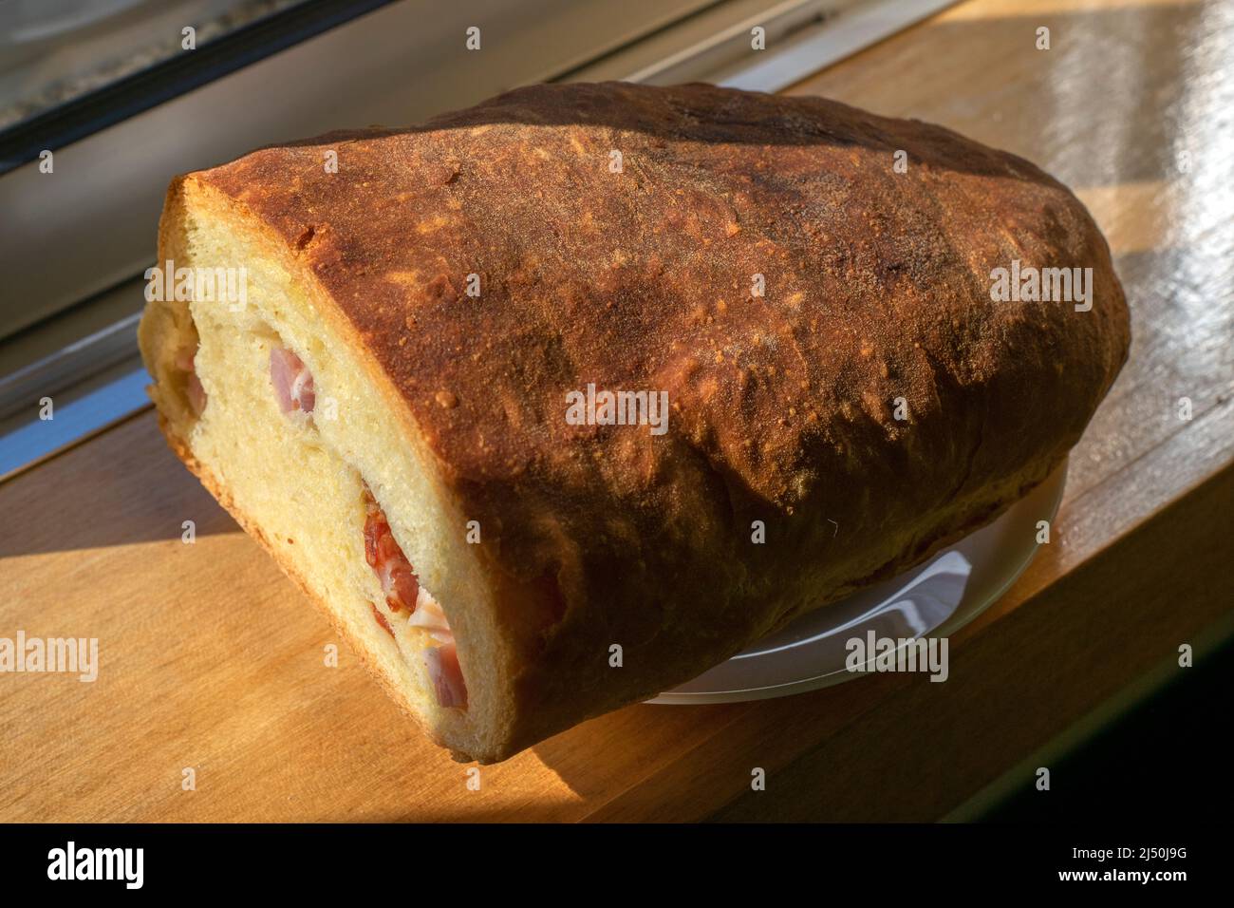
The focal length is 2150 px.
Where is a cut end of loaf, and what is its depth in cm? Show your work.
Location: (319, 467)
Edge pixels: (165, 210), (501, 754)
Span in the image = sqrt((501 - 165)**2 + (754 - 210)**2) = 639 px
Actual span ~ 13.6 cm
Distance = focal length * actual span / span in the image = 2150 * 13.6 / 639 = 45.8 cm
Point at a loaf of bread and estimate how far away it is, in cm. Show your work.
Location: (615, 373)
Edge pixels: (163, 425), (1126, 321)
Span in the image = sqrt((1126 - 163)**2 + (425 - 321)**2) = 969 px
Actual span ~ 20.2 cm
Distance = focal length * actual span / span in the image = 2150 * 20.2 / 969 = 44.8 cm
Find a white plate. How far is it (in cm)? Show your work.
Location: (885, 609)
Edge pixels: (652, 702), (1056, 513)
Span in the image = sqrt((1056 - 652)**2 + (702 - 513)**2) = 446 px
Actual span ~ 10.0 cm
Distance = focal length * actual span / span in the image = 2150 * 10.0 / 446 = 48.2 cm
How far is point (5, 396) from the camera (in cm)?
56.7
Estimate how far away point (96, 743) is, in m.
0.472
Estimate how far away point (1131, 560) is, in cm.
52.8
